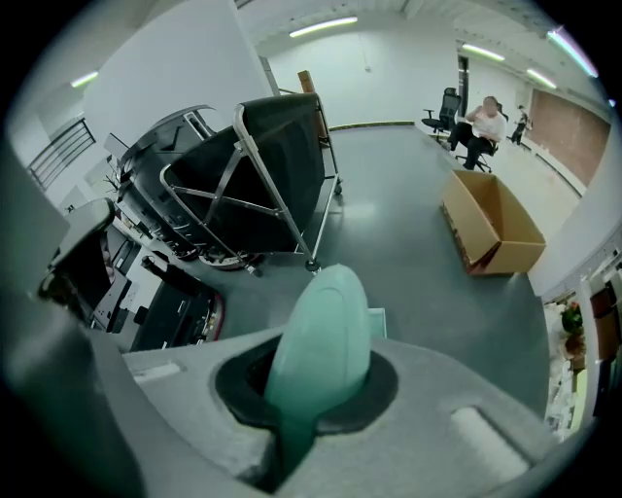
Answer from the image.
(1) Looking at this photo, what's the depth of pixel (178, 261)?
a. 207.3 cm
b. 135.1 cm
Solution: b.
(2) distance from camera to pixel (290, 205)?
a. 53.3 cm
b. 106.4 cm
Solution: a.
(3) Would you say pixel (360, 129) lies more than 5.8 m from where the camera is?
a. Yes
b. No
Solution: b.
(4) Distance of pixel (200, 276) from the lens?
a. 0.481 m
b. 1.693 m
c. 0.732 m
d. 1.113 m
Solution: d.
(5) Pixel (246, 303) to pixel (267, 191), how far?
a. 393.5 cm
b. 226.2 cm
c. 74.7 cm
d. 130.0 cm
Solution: c.
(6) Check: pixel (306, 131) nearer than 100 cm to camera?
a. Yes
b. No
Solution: a.
